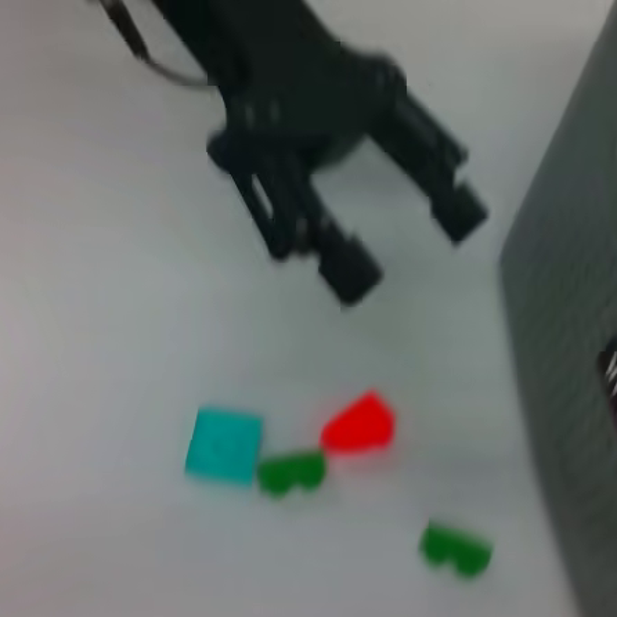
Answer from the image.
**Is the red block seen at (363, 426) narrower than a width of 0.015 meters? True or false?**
false

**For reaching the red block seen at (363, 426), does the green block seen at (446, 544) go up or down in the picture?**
up

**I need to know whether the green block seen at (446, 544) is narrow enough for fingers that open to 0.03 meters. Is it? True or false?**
true

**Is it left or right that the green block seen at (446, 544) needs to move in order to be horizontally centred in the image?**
left

